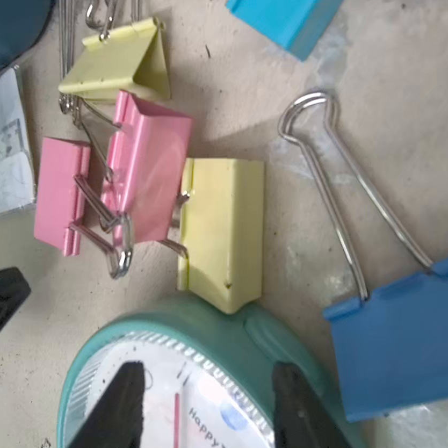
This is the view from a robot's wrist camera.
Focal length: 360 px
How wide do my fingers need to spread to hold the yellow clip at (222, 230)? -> Probably around 3.5 centimeters.
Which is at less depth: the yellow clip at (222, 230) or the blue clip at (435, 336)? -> The blue clip is closer to the camera.
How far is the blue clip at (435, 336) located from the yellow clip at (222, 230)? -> Best guess: 7.0 centimeters.
